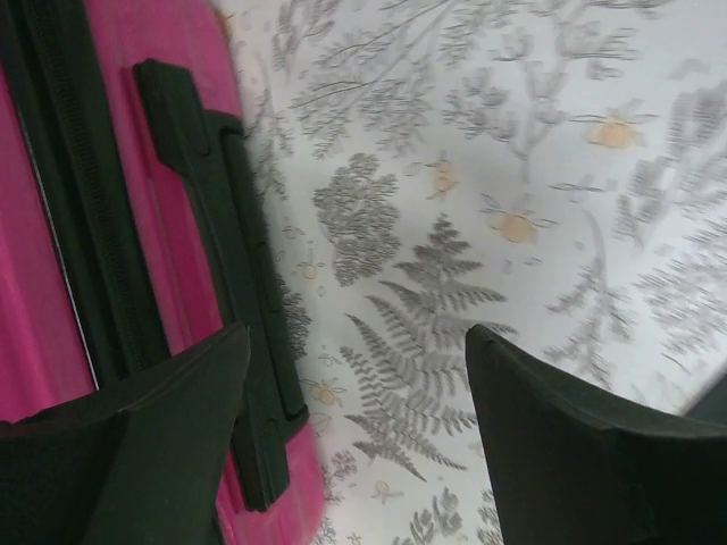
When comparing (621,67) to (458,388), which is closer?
(621,67)

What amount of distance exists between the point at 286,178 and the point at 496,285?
0.14 meters

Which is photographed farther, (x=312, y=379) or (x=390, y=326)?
(x=312, y=379)

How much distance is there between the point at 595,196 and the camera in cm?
20.0

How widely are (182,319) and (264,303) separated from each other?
0.06m

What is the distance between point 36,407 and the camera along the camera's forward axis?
13.7 centimetres

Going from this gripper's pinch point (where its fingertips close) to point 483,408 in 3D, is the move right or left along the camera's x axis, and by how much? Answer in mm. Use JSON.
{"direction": "right", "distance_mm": 38}

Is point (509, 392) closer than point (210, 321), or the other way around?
point (509, 392)

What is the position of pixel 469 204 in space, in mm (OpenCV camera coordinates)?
(52, -37, 223)

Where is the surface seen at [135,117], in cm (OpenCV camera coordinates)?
(-10.0, -7.0, 18.9)

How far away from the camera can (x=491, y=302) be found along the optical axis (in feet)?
0.75

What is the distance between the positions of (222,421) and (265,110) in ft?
0.65

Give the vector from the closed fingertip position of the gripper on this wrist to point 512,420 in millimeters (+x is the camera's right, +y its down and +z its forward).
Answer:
(38, 15, -46)

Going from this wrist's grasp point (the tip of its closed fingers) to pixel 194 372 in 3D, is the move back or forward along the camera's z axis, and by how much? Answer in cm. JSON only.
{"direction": "back", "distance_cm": 4.7}

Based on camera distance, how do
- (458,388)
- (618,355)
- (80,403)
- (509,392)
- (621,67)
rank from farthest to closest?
(458,388) > (618,355) > (621,67) > (509,392) > (80,403)

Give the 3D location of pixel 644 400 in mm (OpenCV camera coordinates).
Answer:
(132, 58, 208)

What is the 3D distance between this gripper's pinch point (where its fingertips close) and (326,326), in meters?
0.13

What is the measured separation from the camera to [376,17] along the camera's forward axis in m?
0.22

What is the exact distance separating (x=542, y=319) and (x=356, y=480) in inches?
6.32

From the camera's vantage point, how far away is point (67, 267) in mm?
151

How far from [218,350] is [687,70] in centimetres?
20.8

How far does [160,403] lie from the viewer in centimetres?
8.6

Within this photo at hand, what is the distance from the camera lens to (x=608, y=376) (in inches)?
8.35

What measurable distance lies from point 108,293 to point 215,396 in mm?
76

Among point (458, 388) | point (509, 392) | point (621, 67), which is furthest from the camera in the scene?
point (458, 388)

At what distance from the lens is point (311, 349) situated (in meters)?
0.28

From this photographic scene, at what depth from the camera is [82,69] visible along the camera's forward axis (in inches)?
6.56
